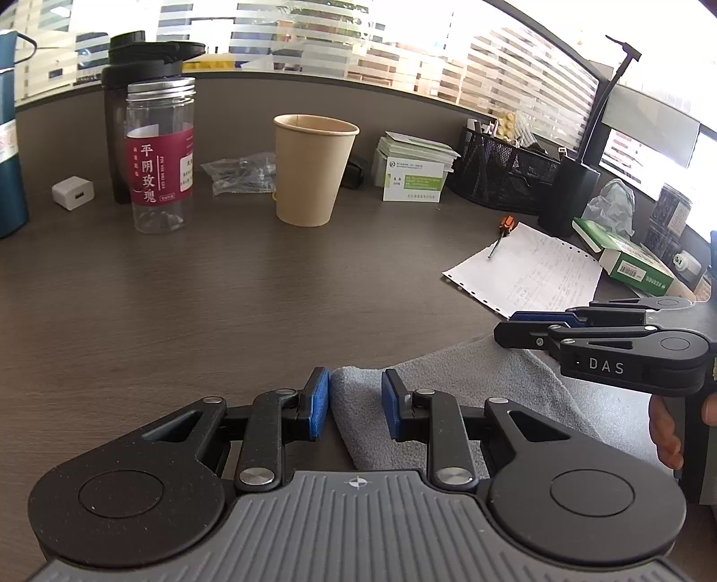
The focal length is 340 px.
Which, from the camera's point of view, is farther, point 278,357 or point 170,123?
point 170,123

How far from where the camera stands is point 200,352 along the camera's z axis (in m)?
0.175

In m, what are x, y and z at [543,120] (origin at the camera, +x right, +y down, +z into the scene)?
(0.371, -0.361, 0.528)

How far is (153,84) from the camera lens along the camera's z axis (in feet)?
0.597

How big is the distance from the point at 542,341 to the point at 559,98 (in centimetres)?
61.1

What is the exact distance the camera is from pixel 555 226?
44.6 cm

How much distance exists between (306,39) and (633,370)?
1.541ft

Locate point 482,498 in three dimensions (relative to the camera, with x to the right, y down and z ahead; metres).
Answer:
(0.024, 0.038, 0.054)

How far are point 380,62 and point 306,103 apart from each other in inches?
4.92

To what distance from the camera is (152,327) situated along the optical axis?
179 millimetres

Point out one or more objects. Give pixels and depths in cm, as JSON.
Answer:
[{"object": "dark desk", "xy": [224, 296], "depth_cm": 21.5}, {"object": "grey towel", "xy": [493, 380], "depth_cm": 20.2}]

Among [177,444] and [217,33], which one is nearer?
[177,444]

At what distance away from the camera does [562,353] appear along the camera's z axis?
0.162 m

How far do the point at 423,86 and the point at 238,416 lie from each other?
506 millimetres

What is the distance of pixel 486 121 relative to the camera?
479 millimetres

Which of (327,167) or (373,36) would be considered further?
(373,36)

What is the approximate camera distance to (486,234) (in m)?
0.388

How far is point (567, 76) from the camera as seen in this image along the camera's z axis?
18.56 inches
